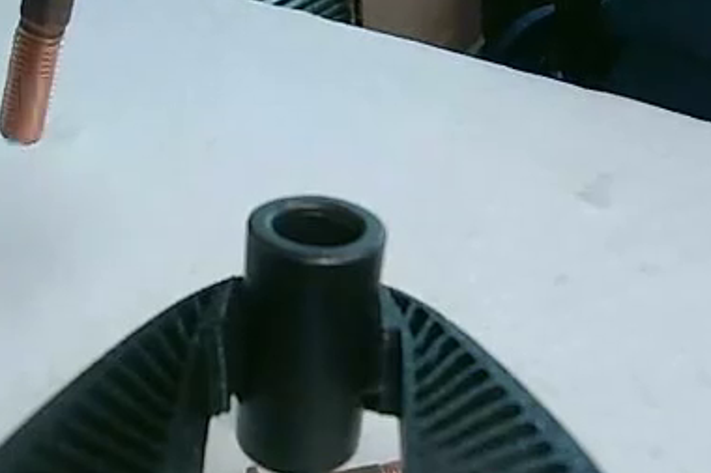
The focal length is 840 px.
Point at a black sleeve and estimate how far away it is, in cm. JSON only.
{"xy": [313, 326], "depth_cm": 11.9}
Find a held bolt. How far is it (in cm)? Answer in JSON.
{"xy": [32, 79], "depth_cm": 17.4}
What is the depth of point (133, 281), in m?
0.335
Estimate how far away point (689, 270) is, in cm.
34.6
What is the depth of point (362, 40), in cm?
54.1
